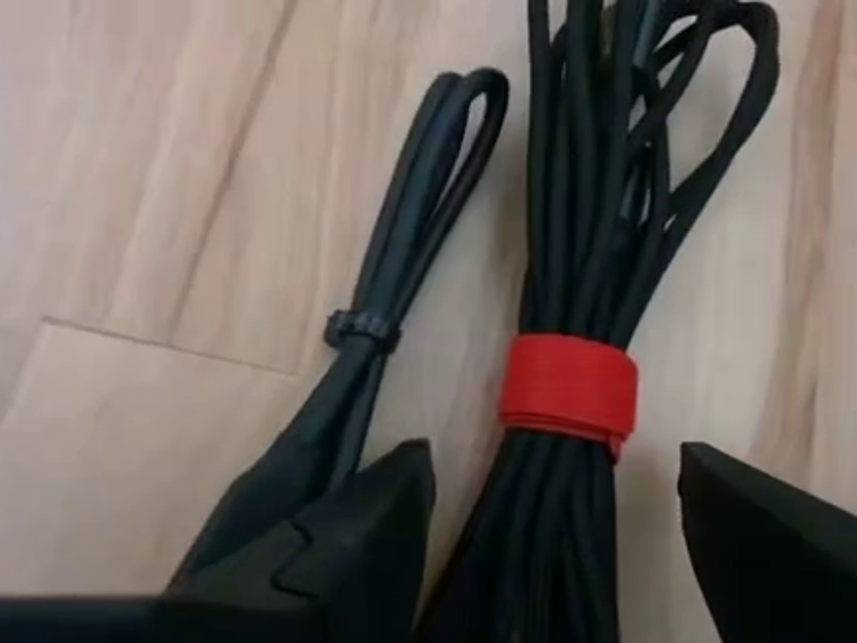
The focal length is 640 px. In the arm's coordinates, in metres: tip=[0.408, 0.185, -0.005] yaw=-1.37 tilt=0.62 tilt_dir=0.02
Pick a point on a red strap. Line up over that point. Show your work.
Red strap: pixel (570, 391)
Spot straight below the gripper: (551, 465)
Gap right in the picture ≈ 0.000 m
Gap up in the picture ≈ 0.009 m
Picture right, in the arm's axes = (cos(yaw), sin(yaw)) = (cos(-1.37), sin(-1.37)) = (0.199, -0.980)
Picture up, in the arm's axes = (-sin(yaw), cos(yaw)) = (0.980, 0.199)
Move = gap right × picture right + gap up × picture up = 0.000 × (0.199, -0.980) + 0.009 × (0.980, 0.199) = (0.009, 0.002) m
Target = tip + move = (0.408, 0.185) + (0.009, 0.002) = (0.417, 0.187) m
Length of the move = √(0.009² + 0.002²) = 0.009 m
Lined up to begin with (within 0.02 m)? 0.009 < 0.02, so yes
